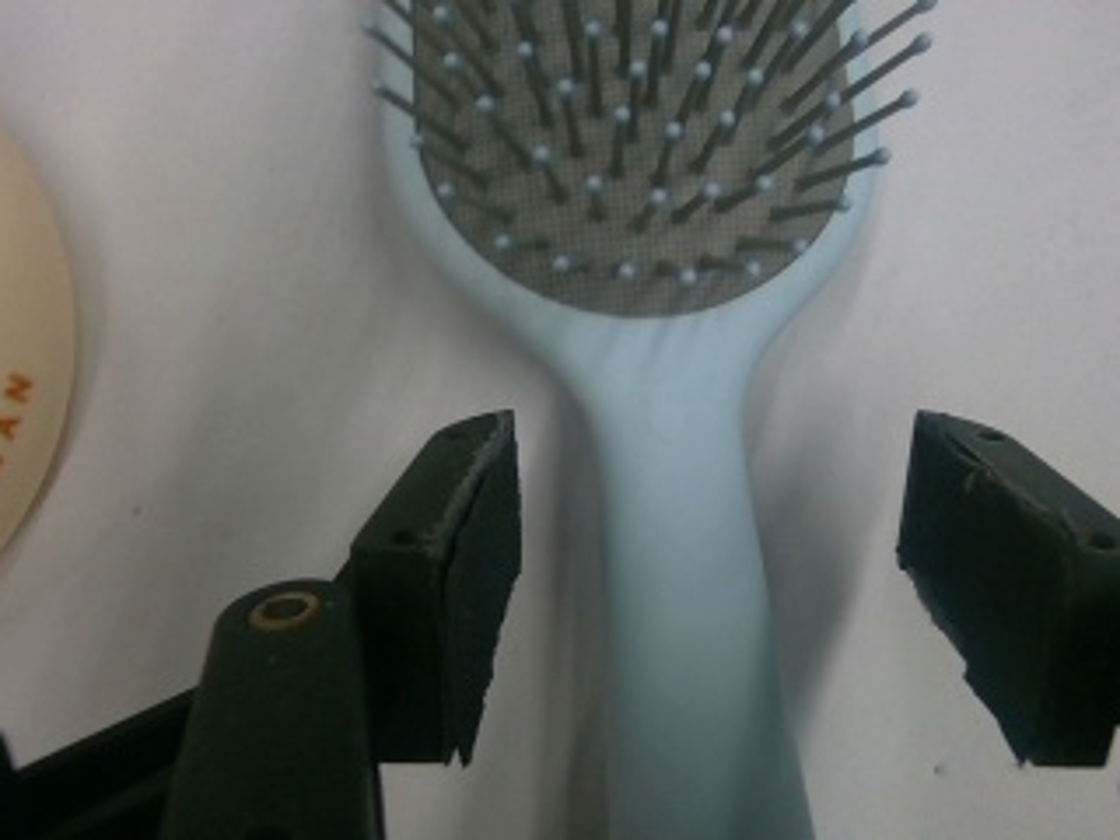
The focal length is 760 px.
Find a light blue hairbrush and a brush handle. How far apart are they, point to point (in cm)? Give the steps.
Light blue hairbrush: pixel (635, 152), depth ≈ 8.8 cm
Brush handle: pixel (701, 747), depth ≈ 8.7 cm
Offset across the image ≈ 6.9 cm
Depth offset = 8.8 − 8.7 = 0.1 cm
Distance = √(offset across the image² + depth offset²) = √(6.9² + 0.1²) = 6.9 cm
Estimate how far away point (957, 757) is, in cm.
11.6
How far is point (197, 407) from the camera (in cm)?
11.5
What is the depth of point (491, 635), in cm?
8.0
